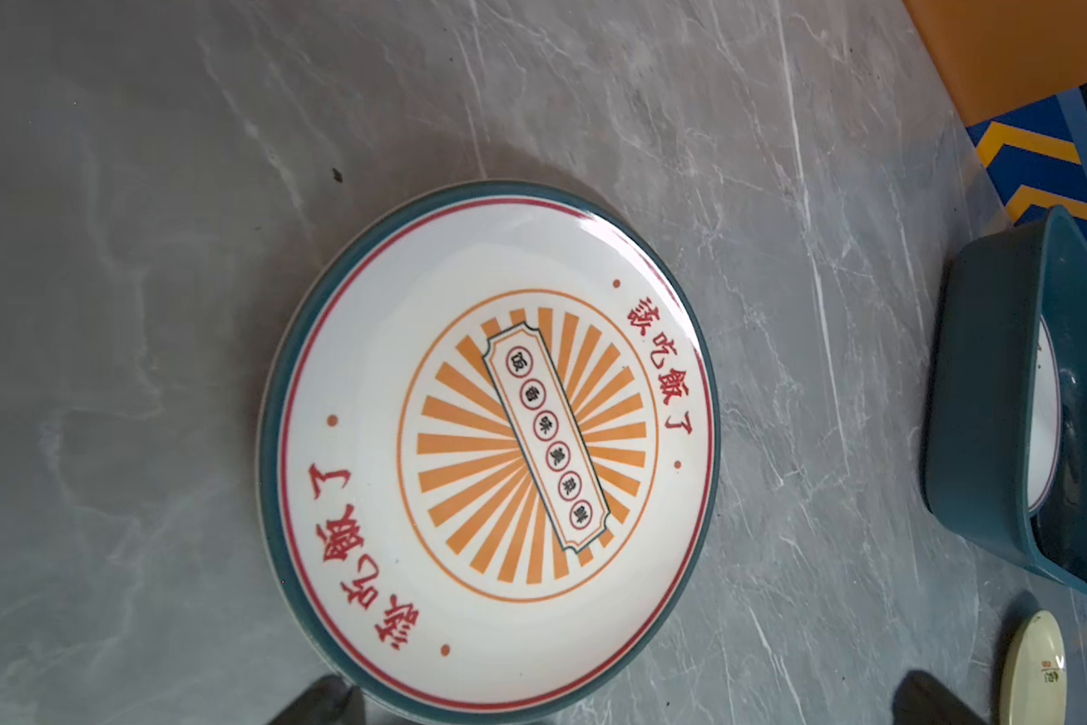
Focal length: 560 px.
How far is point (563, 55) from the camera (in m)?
0.237
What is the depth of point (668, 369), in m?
0.257
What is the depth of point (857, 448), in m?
0.367
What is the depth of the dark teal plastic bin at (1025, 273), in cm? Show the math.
Real span ≈ 22.3 cm
Edge pixels: (1033, 571), (1045, 218)
Apparent span = √((1045 - 1033)² + (571 - 218)²) = 353 px
Distance from the camera = focal length · real span / apparent span = 560 · 22.3 / 353 = 35.4 cm
